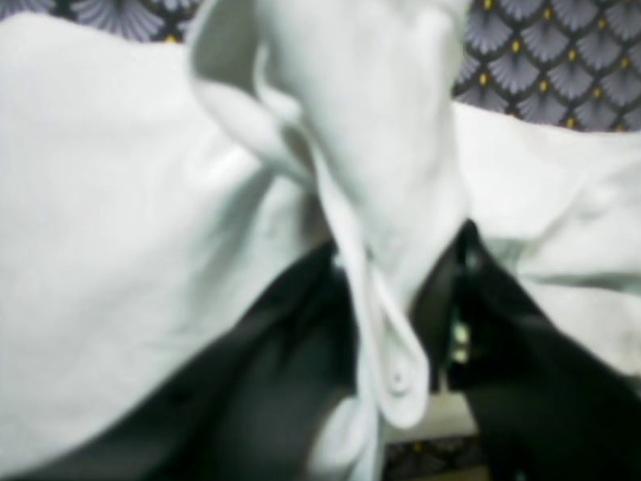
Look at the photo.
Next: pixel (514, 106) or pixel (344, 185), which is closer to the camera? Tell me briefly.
Pixel (344, 185), it seems.

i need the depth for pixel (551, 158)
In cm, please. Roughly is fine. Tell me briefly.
21 cm from the camera.

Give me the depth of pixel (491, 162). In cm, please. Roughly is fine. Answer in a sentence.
That's 20 cm.

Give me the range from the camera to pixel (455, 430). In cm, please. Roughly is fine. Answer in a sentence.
I'd estimate 22 cm.

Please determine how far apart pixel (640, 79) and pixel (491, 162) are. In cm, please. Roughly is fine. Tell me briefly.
Best guess: 12 cm.

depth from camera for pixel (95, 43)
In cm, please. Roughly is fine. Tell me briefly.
Depth: 18 cm.

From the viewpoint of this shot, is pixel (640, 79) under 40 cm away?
Yes.

